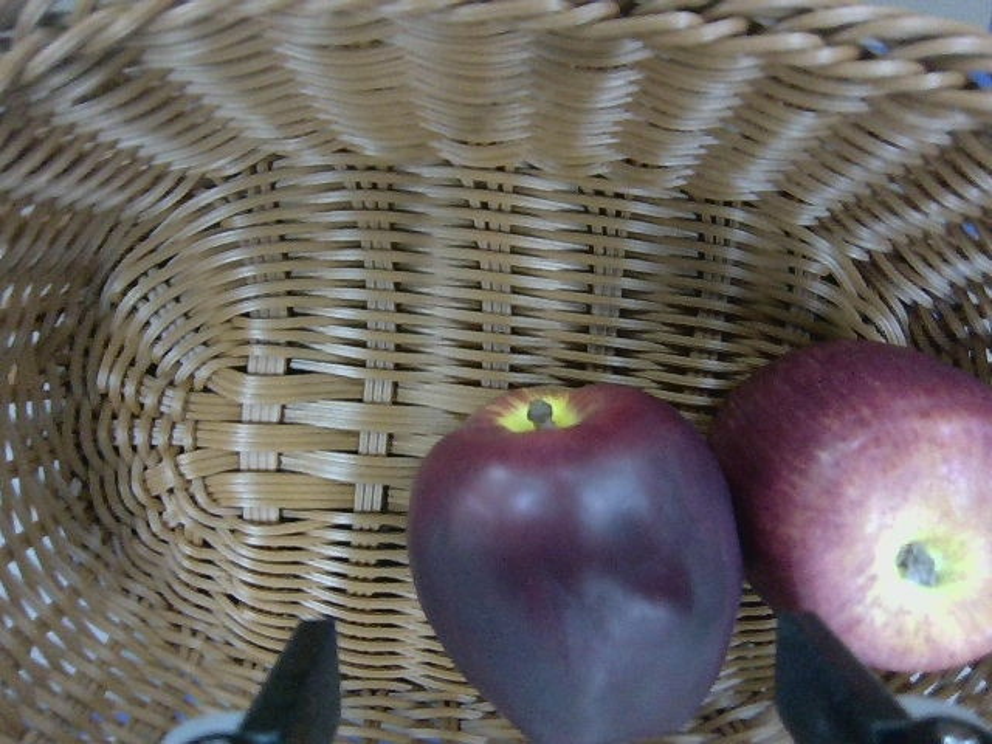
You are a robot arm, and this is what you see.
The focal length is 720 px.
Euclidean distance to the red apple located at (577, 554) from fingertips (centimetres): 2
